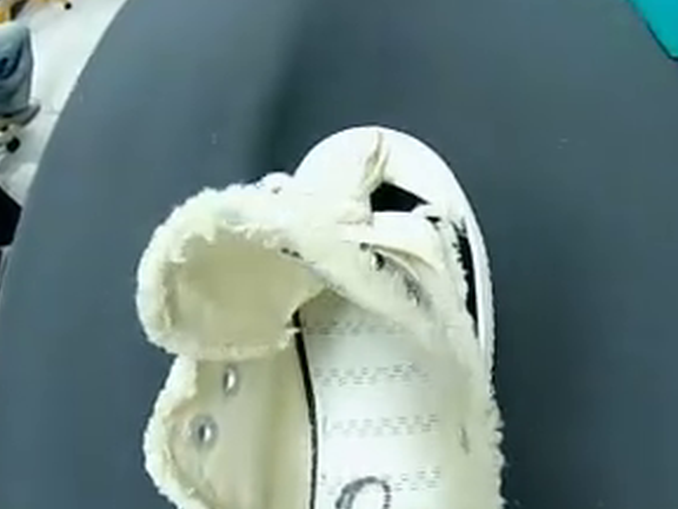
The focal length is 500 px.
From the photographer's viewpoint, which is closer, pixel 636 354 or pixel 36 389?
pixel 636 354

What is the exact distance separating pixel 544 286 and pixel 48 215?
32.6cm

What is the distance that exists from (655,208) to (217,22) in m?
0.36

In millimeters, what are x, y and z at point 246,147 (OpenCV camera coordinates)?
(-59, -67, 302)

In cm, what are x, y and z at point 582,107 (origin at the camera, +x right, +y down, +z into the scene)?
(15.1, -10.2, 28.5)

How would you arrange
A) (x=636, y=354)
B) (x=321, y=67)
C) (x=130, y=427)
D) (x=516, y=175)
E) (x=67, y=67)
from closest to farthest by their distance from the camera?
(x=636, y=354), (x=130, y=427), (x=516, y=175), (x=321, y=67), (x=67, y=67)

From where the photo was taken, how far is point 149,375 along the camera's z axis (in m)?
0.24

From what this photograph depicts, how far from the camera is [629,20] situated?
331 millimetres

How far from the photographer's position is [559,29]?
32.7 cm

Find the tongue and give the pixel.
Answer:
(255, 258)

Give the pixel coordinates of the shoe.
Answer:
(349, 392)

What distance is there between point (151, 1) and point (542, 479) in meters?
0.52

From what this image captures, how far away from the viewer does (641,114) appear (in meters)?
0.28

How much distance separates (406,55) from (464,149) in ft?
0.31

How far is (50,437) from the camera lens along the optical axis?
23.7 cm

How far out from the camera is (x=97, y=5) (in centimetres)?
45.1

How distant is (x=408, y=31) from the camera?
0.34 metres

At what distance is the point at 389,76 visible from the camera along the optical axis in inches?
12.39

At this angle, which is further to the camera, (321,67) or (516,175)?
(321,67)
